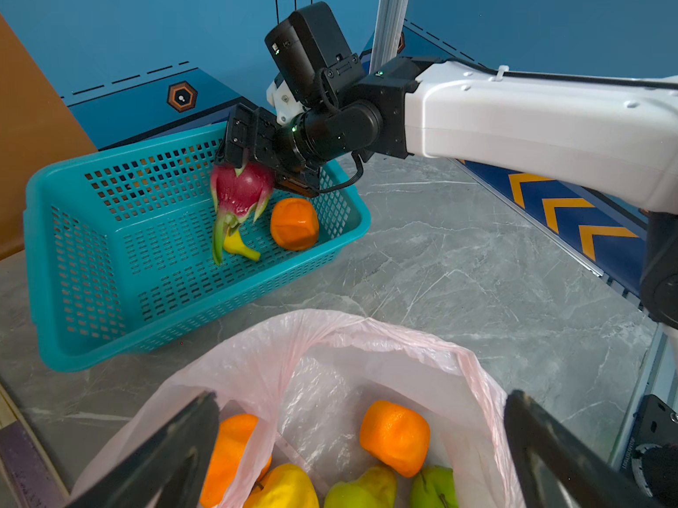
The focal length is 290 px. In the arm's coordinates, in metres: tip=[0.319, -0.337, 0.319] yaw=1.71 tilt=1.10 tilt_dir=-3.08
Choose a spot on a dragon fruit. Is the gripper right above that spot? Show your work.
Dragon fruit: at (242, 190)
Where the gripper would land: (321, 452)
Error right in the image ≈ -0.120 m
Error up in the image ≈ 0.246 m
Image right, in the arm's axes = (cos(yaw), sin(yaw)) = (cos(1.71), sin(1.71)) = (-0.139, 0.990)
Image up, in the arm's axes = (-sin(yaw), cos(yaw)) = (-0.990, -0.139)
Move = error right × image right + error up × image up = -0.120 × (-0.139, 0.990) + 0.246 × (-0.990, -0.139) = (-0.227, -0.153) m
Target = tip + move = (0.319, -0.337) + (-0.227, -0.153) = (0.092, -0.490) m
Length of the move = √((-0.227)² + (-0.153)²) = 0.274 m
Lined up (within 0.02 m)? 0.274 ≥ 0.02, so no
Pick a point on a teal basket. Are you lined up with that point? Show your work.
Teal basket: at (71, 255)
Where the gripper would land: (321, 452)
Error right in the image ≈ -0.306 m
Error up in the image ≈ 0.177 m
Image right, in the arm's axes = (cos(yaw), sin(yaw)) = (cos(1.71), sin(1.71)) = (-0.139, 0.990)
Image up, in the arm's axes = (-sin(yaw), cos(yaw)) = (-0.990, -0.139)
Move = error right × image right + error up × image up = -0.306 × (-0.139, 0.990) + 0.177 × (-0.990, -0.139) = (-0.133, -0.328) m
Target = tip + move = (0.319, -0.337) + (-0.133, -0.328) = (0.186, -0.665) m
Length of the move = √((-0.133)² + (-0.328)²) = 0.354 m
Lined up (within 0.02 m)? 0.354 ≥ 0.02, so no
